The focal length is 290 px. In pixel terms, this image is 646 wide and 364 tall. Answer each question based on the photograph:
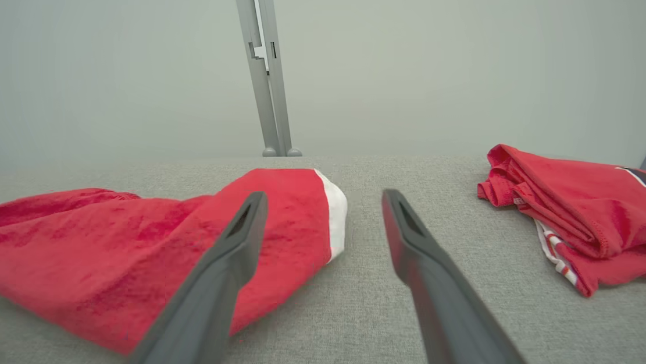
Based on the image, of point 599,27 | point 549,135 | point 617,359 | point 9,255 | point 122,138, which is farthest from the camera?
point 122,138

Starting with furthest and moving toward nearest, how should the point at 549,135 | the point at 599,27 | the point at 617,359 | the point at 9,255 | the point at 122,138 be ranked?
the point at 122,138, the point at 549,135, the point at 599,27, the point at 9,255, the point at 617,359

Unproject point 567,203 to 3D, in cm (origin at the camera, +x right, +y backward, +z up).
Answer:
(20.1, -23.6, -1.8)

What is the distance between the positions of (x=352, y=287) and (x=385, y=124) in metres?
0.548

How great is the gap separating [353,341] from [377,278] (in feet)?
0.175

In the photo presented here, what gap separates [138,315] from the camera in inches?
6.64

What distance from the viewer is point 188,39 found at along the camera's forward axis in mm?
650

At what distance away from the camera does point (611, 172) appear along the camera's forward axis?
29.2 cm

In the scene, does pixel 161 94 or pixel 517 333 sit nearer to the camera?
pixel 517 333

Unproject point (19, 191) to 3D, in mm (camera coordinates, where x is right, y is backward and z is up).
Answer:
(-457, -404, -15)

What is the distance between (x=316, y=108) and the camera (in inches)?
27.61

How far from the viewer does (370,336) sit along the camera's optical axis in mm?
193

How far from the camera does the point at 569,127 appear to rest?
673 mm

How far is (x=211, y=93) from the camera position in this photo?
0.714 m

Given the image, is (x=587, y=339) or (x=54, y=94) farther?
(x=54, y=94)

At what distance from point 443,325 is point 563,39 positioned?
77.0 centimetres

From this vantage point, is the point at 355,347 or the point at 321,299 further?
the point at 321,299

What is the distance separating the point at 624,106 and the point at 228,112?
93.5cm

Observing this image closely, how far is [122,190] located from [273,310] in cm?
29.3

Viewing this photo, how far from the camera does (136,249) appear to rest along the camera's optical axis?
0.649ft

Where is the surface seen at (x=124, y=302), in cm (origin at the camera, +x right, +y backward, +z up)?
(-11.9, -16.8, -7.3)

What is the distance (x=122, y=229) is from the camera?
0.208 metres

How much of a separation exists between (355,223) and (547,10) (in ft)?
2.041
